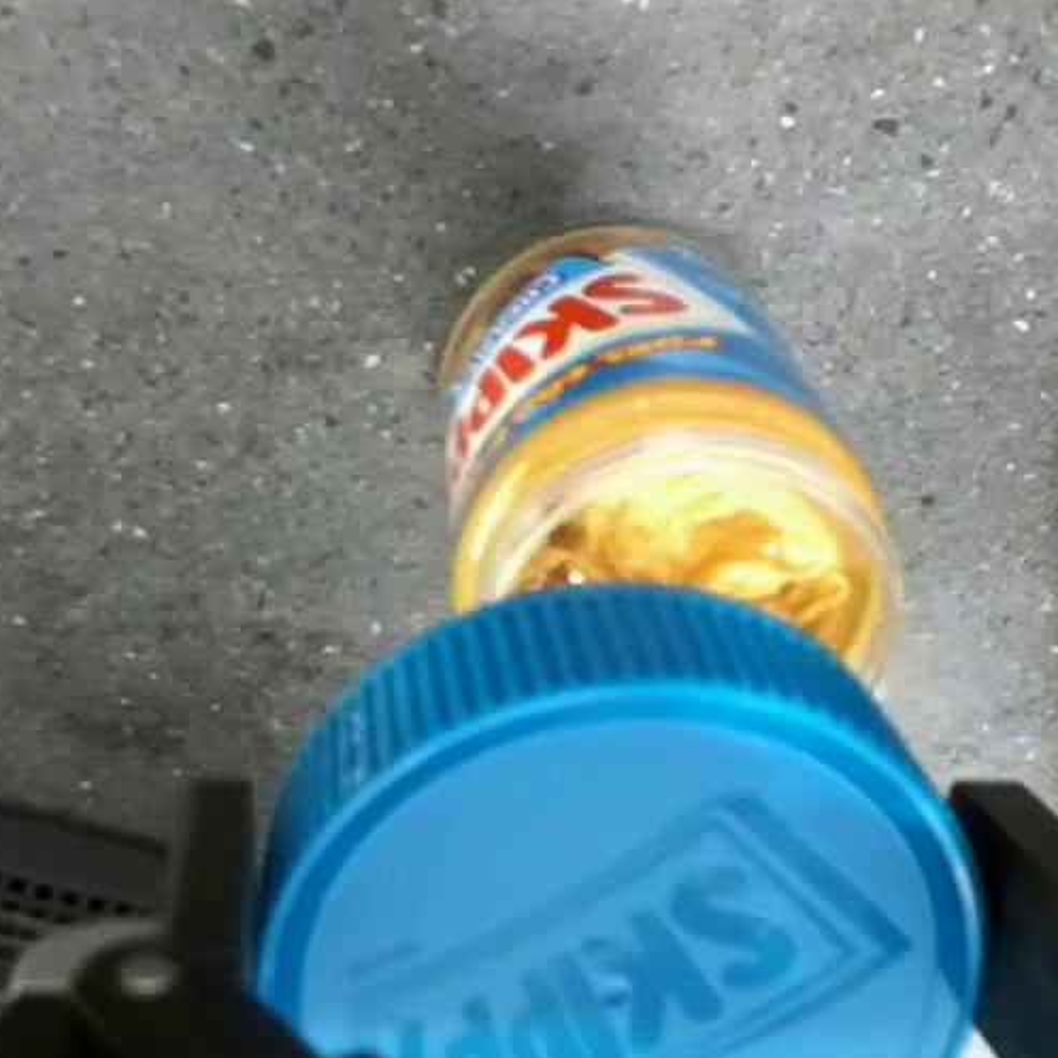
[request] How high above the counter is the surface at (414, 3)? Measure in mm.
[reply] 0
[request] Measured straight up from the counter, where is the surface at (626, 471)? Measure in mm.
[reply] 128
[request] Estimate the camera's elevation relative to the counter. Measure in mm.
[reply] 341
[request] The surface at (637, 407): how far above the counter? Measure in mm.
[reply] 113
